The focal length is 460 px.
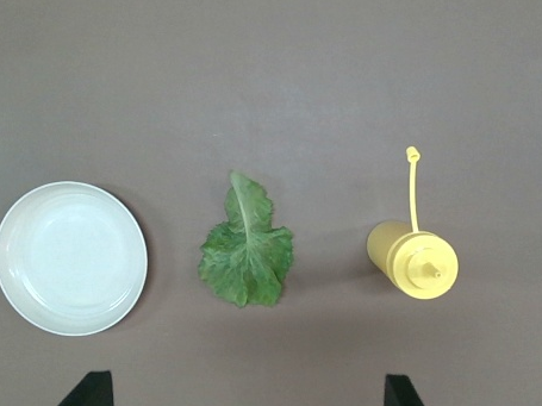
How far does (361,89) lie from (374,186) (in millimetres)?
122

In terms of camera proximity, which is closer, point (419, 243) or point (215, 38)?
point (419, 243)

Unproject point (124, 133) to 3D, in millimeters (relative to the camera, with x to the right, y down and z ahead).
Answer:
(-188, -88, 601)

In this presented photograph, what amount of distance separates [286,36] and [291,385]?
0.45 meters

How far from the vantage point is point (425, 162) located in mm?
579

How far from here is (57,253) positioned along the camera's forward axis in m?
0.61

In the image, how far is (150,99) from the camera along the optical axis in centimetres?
59.7

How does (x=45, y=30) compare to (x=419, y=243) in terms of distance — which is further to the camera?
(x=45, y=30)

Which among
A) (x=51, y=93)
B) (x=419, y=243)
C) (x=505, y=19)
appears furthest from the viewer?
(x=51, y=93)

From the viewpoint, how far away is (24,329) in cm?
62.0

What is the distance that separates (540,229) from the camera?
1.883ft

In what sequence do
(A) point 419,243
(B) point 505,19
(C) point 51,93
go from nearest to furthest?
(A) point 419,243 → (B) point 505,19 → (C) point 51,93

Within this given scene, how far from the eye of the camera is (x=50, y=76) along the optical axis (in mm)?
603

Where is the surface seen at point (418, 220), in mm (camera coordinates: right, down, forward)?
(189, 23, 583)

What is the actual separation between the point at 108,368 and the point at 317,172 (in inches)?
15.04

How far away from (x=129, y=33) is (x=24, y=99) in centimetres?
16.1

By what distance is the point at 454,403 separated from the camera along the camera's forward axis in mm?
589

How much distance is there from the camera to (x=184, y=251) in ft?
1.98

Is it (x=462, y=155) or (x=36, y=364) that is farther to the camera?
(x=36, y=364)

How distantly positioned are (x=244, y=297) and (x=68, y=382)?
0.27 m

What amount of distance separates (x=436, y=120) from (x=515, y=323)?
0.28 metres

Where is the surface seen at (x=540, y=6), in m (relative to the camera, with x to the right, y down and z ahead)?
(0.332, -0.243, 0.563)

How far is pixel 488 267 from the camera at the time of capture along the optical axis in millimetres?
580
